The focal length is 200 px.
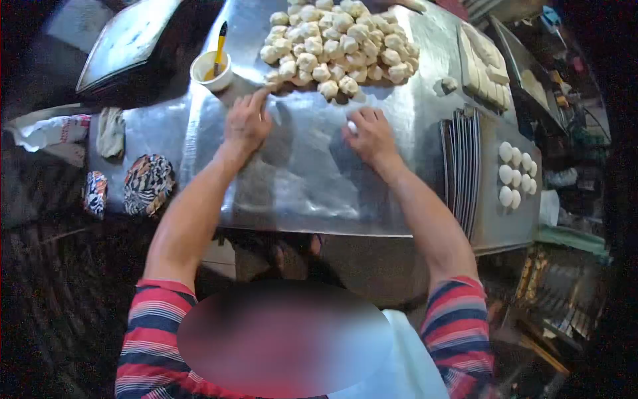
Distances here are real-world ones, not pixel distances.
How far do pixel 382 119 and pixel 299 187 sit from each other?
0.237 m

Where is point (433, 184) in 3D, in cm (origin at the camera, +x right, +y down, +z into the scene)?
(32.7, -5.2, 45.4)

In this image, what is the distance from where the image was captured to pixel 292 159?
1.482ft

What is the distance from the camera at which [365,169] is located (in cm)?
45.0

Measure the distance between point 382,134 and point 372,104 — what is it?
124mm

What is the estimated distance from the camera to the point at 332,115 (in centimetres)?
43.9

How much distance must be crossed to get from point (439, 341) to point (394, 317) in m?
0.077

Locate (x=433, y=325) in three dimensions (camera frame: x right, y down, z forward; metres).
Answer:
(0.169, 0.162, 0.198)

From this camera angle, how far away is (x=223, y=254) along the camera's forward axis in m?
1.327

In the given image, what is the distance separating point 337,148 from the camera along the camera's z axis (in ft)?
1.479

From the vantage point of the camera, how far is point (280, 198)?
451 mm

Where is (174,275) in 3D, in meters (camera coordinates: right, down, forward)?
(-0.191, 0.104, 0.236)

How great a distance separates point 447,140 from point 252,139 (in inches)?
19.42

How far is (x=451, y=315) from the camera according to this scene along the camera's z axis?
187 millimetres

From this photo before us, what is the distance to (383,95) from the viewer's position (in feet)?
1.483

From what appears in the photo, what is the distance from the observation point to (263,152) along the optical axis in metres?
0.448
